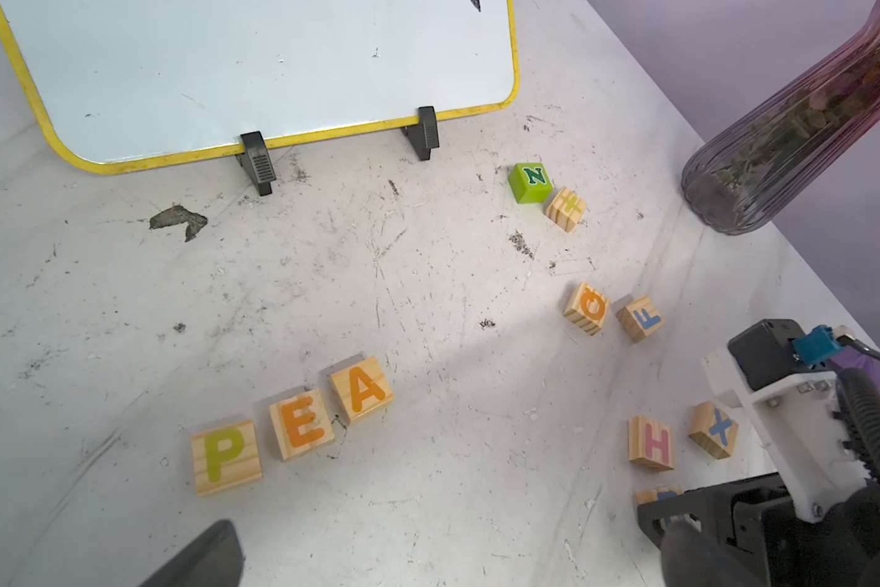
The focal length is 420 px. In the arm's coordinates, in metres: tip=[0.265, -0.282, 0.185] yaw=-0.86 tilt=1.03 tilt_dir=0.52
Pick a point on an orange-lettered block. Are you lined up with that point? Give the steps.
Orange-lettered block: at (360, 384)
Spot straight below the gripper: (365, 561)
Offset right in the image ≈ -0.014 m
Offset up in the image ≈ 0.089 m
Image right, in the arm's axes = (cos(yaw), sin(yaw)) = (cos(-0.86), sin(-0.86)) = (0.652, -0.758)
Image up, in the arm's axes = (-sin(yaw), cos(yaw)) = (0.758, 0.652)
Move = offset right × image right + offset up × image up = -0.014 × (0.652, -0.758) + 0.089 × (0.758, 0.652) = (0.058, 0.069) m
Target = tip + move = (0.265, -0.282) + (0.058, 0.069) = (0.323, -0.213) m
Distance to move = √(0.058² + 0.069²) = 0.090 m
Lined up (within 0.02 m)? 0.090 ≥ 0.02, so no
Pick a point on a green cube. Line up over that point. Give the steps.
Green cube: at (530, 184)
Spot straight below the gripper: (365, 561)
Offset right in the image ≈ 0.113 m
Offset up in the image ≈ 0.274 m
Image right, in the arm's axes = (cos(yaw), sin(yaw)) = (cos(-0.86), sin(-0.86)) = (0.652, -0.758)
Image up, in the arm's axes = (-sin(yaw), cos(yaw)) = (0.758, 0.652)
Move = offset right × image right + offset up × image up = 0.113 × (0.652, -0.758) + 0.274 × (0.758, 0.652) = (0.281, 0.093) m
Target = tip + move = (0.265, -0.282) + (0.281, 0.093) = (0.546, -0.189) m
Distance to move = √(0.281² + 0.093²) = 0.296 m
Already lined up (within 0.02 m)? 0.296 ≥ 0.02, so no
